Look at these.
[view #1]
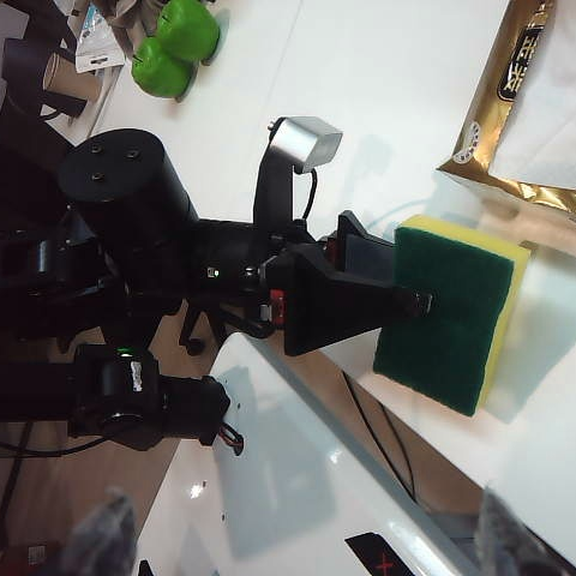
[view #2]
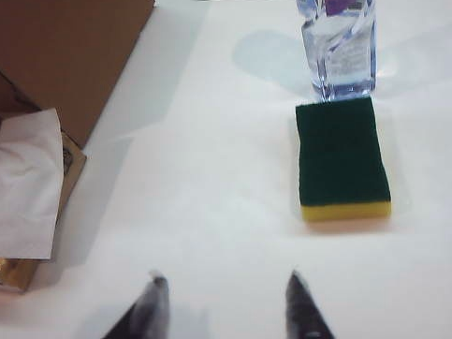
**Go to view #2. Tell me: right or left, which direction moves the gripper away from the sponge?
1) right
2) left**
2)

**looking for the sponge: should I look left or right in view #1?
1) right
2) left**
1)

